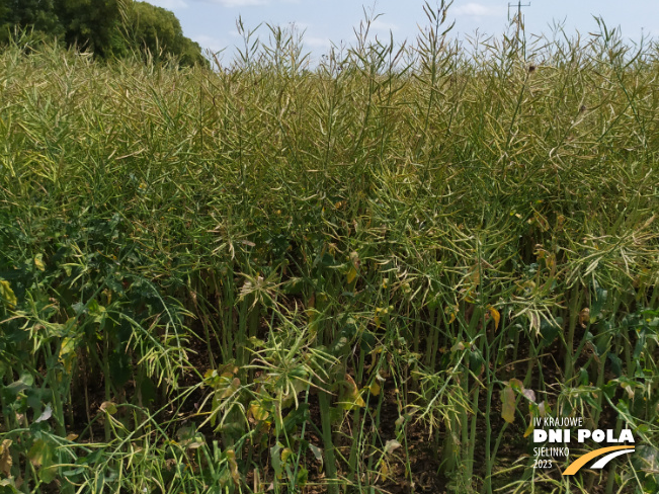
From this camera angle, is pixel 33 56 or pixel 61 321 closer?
pixel 61 321

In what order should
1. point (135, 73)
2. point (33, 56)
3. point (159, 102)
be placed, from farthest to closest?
point (33, 56) > point (135, 73) > point (159, 102)

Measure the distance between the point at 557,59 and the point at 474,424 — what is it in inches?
62.3

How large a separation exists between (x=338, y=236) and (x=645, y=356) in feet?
3.62

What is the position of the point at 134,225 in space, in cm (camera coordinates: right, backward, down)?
(-62, -199, -7)

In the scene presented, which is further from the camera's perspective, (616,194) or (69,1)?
(69,1)

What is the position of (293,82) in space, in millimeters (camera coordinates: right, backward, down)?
(-126, -2154, -568)

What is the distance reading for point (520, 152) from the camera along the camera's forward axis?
1.84 metres

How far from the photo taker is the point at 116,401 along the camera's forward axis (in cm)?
232

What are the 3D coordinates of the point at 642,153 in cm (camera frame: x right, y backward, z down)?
(104, -207, -31)

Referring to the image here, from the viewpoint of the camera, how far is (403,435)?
2014 millimetres

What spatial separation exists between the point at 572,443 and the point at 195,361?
1.56 meters

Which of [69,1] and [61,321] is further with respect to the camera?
[69,1]

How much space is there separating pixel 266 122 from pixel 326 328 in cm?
74

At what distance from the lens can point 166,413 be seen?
241cm

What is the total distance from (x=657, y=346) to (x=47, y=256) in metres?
2.42

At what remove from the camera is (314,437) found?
2471mm

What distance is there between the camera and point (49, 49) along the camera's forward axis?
310 centimetres

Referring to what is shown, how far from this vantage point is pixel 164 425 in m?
2.33

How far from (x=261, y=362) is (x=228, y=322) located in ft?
0.87

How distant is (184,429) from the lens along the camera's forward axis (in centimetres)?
186

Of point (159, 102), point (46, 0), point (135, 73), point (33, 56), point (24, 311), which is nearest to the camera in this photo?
point (24, 311)

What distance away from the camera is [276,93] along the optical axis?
2.36 metres
